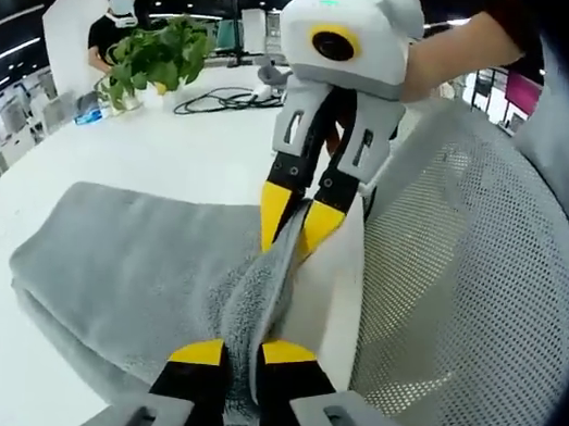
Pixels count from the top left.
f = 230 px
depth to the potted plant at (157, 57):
45 cm
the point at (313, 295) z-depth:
18 cm
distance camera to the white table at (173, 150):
36 cm
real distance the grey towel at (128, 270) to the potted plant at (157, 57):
60 cm
